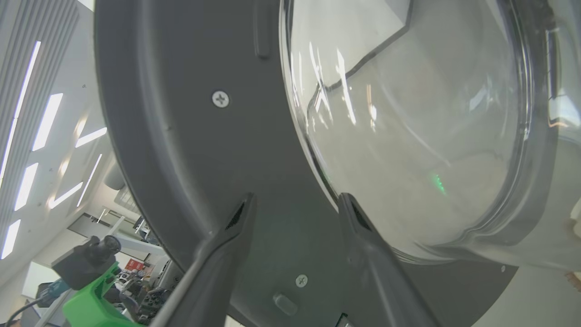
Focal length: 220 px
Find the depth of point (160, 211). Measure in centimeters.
11.3
